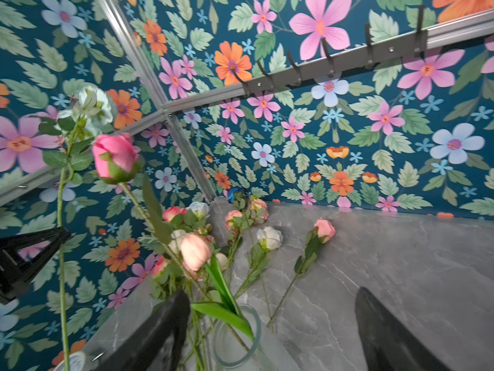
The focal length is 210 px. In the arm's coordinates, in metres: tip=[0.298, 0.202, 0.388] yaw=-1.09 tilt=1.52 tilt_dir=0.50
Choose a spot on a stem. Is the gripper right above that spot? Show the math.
Stem: at (273, 316)
Where the gripper would land: below the image
Offset right in the image ≈ -0.102 m
Offset up in the image ≈ 0.206 m
Image right, in the arm's axes = (cos(yaw), sin(yaw)) = (cos(-1.09), sin(-1.09)) = (0.462, -0.887)
Image up, in the arm's axes = (-sin(yaw), cos(yaw)) = (0.887, 0.462)
Move = offset right × image right + offset up × image up = -0.102 × (0.462, -0.887) + 0.206 × (0.887, 0.462) = (0.136, 0.186) m
New position = tip + move = (0.298, 0.202) + (0.136, 0.186) = (0.434, 0.388) m
Length of the move = √(0.136² + 0.186²) = 0.230 m
Lined up (within 0.02 m)? 0.230 ≥ 0.02, so no
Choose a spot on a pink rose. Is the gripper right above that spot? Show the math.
Pink rose: at (197, 253)
Where the gripper would land: below the image
Offset right in the image ≈ -0.112 m
Offset up in the image ≈ 0.122 m
Image right, in the arm's axes = (cos(yaw), sin(yaw)) = (cos(-1.09), sin(-1.09)) = (0.462, -0.887)
Image up, in the arm's axes = (-sin(yaw), cos(yaw)) = (0.887, 0.462)
Move = offset right × image right + offset up × image up = -0.112 × (0.462, -0.887) + 0.122 × (0.887, 0.462) = (0.056, 0.156) m
New position = tip + move = (0.298, 0.202) + (0.056, 0.156) = (0.354, 0.358) m
Length of the move = √(0.056² + 0.156²) = 0.166 m
Lined up (within 0.02 m)? 0.166 ≥ 0.02, so no
